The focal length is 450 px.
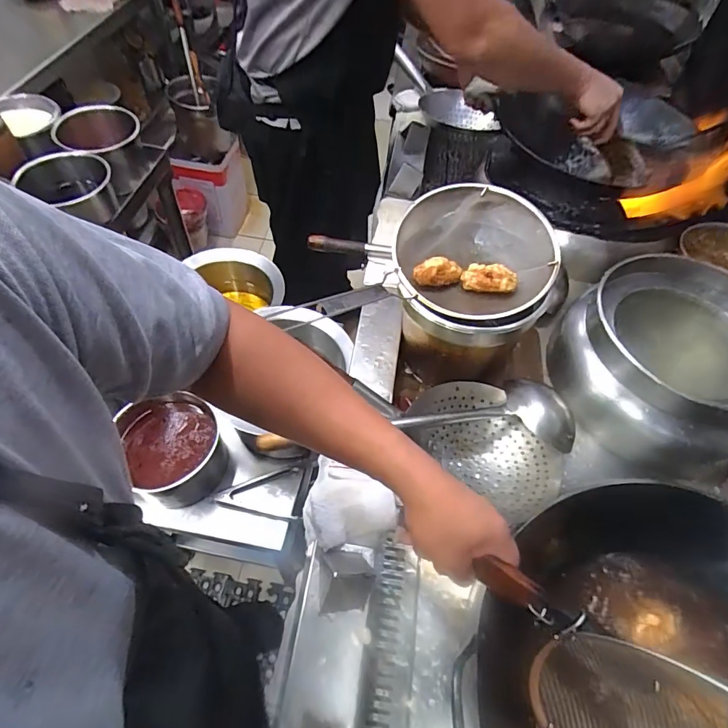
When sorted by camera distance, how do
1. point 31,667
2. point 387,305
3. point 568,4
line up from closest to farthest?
point 31,667 < point 387,305 < point 568,4

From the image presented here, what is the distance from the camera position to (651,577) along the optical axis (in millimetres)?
541

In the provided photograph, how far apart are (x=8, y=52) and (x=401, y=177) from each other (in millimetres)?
1091

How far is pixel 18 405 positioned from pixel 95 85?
1.461 m

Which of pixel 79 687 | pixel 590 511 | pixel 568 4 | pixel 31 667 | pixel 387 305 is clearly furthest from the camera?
pixel 568 4

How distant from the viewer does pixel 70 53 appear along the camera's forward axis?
121.7 centimetres

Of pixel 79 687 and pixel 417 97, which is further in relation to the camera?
pixel 417 97

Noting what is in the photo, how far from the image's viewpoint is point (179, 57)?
1.359m

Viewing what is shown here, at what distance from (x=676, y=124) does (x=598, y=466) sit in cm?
73.0

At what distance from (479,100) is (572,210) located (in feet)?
0.916

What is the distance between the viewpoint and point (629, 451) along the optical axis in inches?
28.23

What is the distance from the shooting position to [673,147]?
898mm

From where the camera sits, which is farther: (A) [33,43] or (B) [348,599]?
(A) [33,43]

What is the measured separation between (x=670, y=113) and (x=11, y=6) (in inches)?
60.40

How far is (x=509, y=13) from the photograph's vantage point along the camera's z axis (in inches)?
26.38

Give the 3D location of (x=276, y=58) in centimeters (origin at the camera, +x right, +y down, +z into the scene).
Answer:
(-14.0, -48.7, 71.6)

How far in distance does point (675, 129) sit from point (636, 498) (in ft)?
2.677

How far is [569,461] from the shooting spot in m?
0.717

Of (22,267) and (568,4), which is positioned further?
(568,4)

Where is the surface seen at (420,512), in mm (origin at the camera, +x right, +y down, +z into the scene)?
(47, 123, 370)

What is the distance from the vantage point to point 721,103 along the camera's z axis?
0.874 m

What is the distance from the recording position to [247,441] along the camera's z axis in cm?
93.5

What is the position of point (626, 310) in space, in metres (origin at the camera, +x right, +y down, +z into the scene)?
(0.471, -0.097, 0.806)
